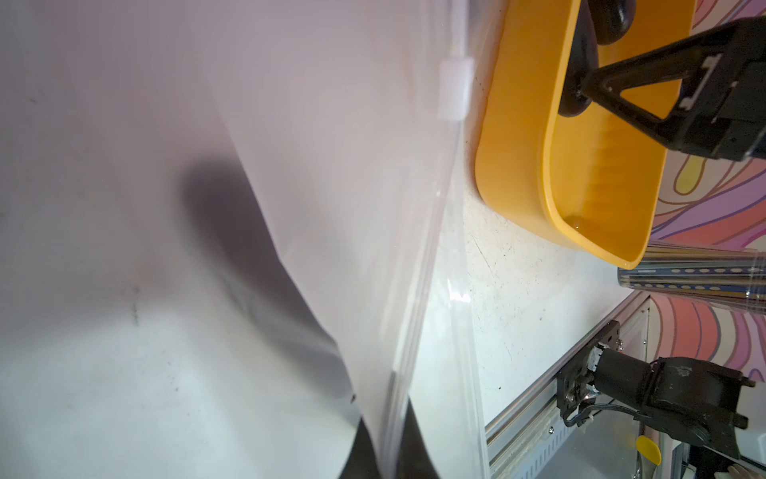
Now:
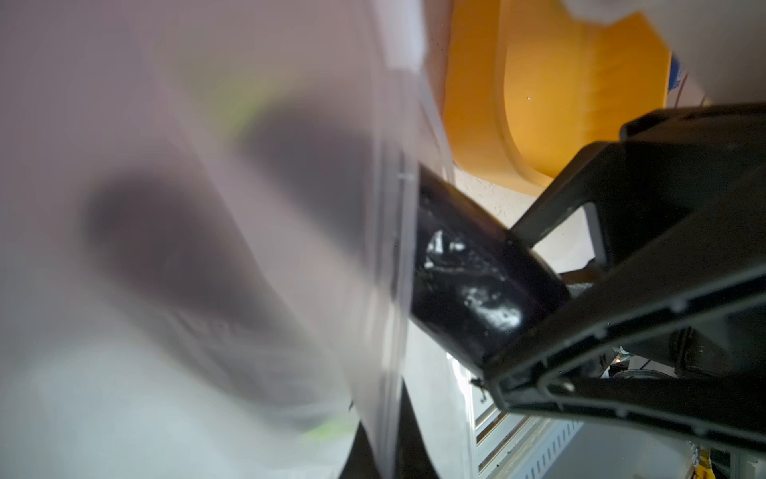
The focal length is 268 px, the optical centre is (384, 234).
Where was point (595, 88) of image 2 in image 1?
[596, 161]
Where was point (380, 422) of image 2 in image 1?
on the gripper
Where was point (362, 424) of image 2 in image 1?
on the gripper
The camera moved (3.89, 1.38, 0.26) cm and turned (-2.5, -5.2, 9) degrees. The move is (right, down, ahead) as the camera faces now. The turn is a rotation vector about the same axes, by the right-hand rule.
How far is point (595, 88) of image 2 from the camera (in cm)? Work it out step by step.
In image 1: (596, 161)
Lens distortion: small, but non-square pixels can throw off triangulation
Depth by eye ≈ 31.1 cm
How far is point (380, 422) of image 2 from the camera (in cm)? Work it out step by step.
In image 1: it moves with the camera, so can't triangulate
Depth by eye ≈ 7.0 cm
